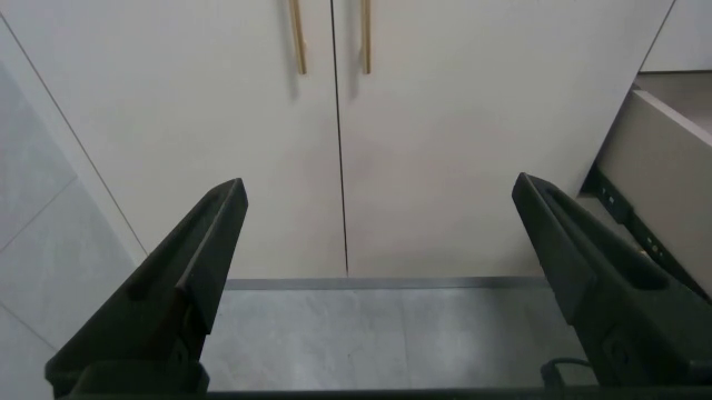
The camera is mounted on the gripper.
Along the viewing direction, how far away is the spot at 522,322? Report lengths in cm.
~77 centimeters
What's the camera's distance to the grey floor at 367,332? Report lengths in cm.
~76 centimeters
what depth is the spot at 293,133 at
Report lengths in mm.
~524 millimeters
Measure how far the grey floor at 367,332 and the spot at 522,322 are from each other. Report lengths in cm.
~33 centimeters
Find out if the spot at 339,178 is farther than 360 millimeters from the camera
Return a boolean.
true
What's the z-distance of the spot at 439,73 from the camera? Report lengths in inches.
~19 inches
